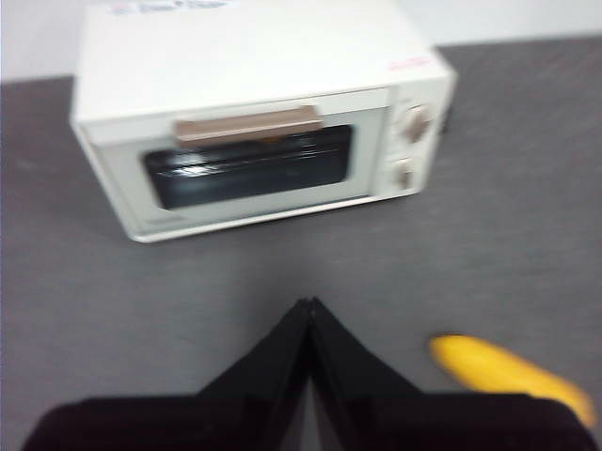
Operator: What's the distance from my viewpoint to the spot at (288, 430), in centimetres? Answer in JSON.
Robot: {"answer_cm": 9.1}
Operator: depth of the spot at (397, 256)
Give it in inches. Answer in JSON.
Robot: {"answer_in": 20.9}
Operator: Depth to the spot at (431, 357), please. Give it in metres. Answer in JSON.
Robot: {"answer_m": 0.453}
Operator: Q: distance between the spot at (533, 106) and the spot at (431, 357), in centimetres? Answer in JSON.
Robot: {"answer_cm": 50.1}
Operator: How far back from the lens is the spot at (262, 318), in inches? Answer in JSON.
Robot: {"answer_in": 18.7}
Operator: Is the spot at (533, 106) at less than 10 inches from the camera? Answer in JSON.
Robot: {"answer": false}
